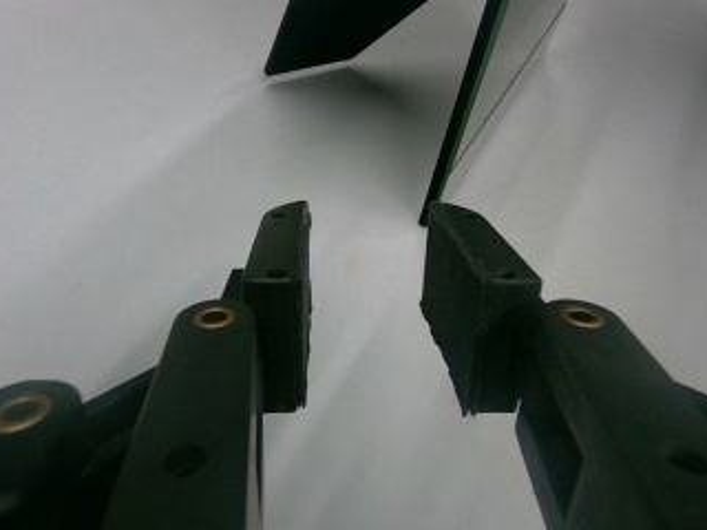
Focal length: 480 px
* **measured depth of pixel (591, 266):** 0.203m
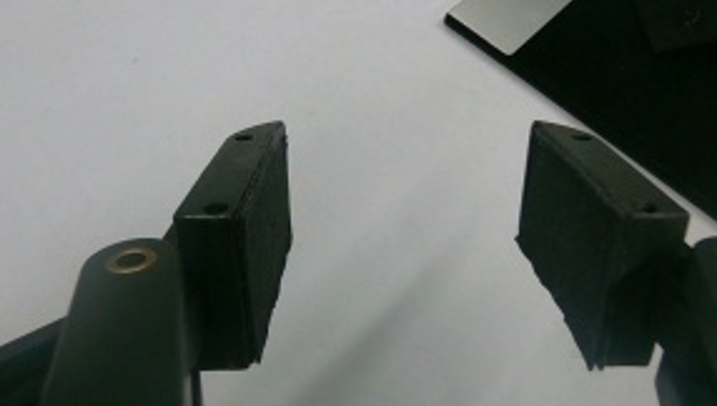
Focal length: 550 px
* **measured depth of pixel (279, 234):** 0.105m
